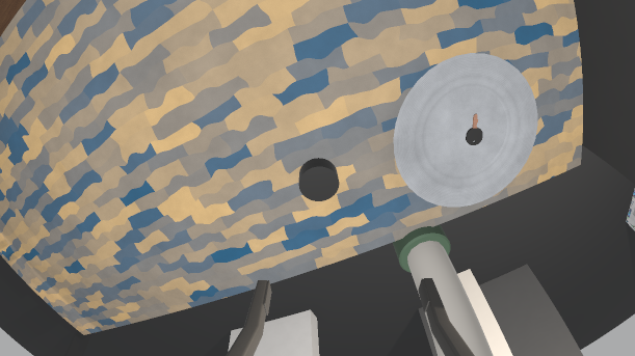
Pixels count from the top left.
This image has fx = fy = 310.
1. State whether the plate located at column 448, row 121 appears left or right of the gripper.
Right
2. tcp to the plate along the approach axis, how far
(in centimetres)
26.5 cm
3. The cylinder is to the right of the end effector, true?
No
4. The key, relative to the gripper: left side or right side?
Right
